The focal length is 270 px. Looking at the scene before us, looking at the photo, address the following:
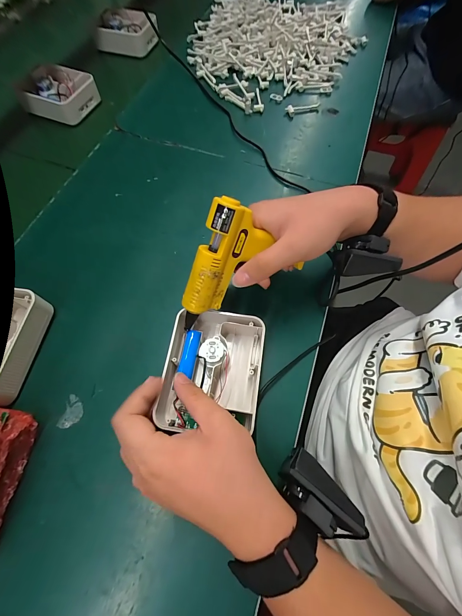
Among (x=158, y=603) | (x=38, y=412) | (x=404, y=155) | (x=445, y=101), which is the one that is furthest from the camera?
(x=404, y=155)

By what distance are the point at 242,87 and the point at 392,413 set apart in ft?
2.007

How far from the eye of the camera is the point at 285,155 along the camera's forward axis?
0.469 meters

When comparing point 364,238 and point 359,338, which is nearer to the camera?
point 364,238

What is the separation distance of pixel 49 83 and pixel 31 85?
3.5 centimetres

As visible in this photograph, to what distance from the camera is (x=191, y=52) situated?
1.935 ft

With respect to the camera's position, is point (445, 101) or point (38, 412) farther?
point (445, 101)

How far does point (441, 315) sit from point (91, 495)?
411 mm

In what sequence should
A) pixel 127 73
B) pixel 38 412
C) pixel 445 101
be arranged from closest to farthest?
pixel 38 412, pixel 127 73, pixel 445 101

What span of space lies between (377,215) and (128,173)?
38.3cm

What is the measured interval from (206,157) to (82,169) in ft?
0.682

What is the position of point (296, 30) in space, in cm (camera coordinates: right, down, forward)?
(14.2, -60.6, 60.0)

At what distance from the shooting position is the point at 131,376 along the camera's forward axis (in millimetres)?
322

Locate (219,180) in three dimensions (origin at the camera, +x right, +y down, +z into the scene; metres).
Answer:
(-0.019, -0.209, 0.451)

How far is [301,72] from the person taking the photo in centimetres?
55.7

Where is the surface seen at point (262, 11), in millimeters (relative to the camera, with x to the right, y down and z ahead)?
(73, -693, 643)

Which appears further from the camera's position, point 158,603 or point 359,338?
point 359,338

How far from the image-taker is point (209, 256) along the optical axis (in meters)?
0.256

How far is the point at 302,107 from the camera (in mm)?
520

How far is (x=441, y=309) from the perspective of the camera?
30.7 centimetres

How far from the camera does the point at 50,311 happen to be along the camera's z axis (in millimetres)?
339

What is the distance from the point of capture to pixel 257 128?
19.58 inches

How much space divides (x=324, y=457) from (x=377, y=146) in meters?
1.455
